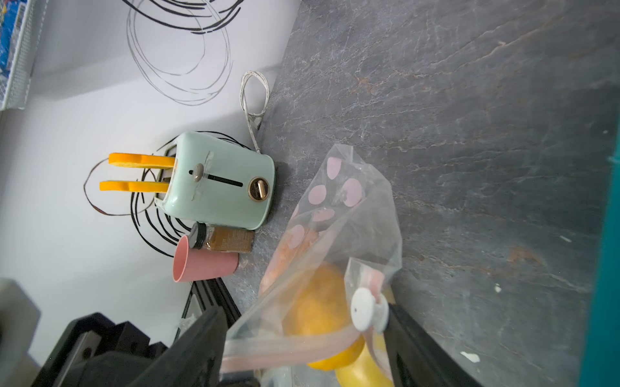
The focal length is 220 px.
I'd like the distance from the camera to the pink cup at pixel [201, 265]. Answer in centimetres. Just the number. 38.6
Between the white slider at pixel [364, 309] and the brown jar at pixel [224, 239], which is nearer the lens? white slider
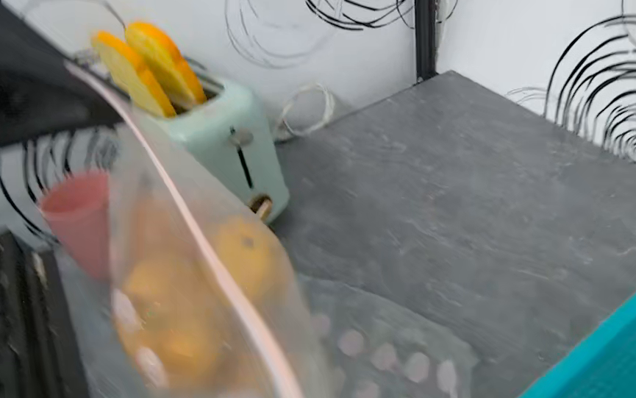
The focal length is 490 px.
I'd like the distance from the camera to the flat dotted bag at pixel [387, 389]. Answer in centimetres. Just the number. 47.0
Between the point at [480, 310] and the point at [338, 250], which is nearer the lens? point at [480, 310]
